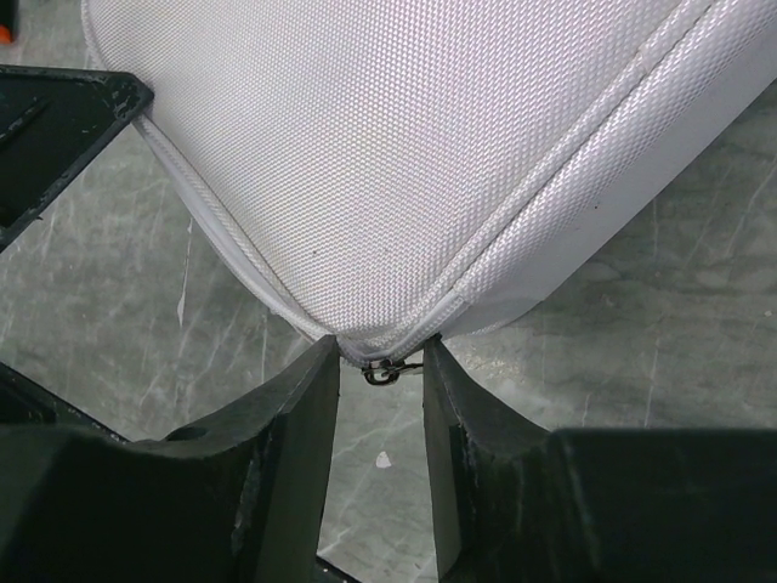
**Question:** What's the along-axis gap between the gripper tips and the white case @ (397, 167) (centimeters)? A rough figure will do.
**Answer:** 3 cm

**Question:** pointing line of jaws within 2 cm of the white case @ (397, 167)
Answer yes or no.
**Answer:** No

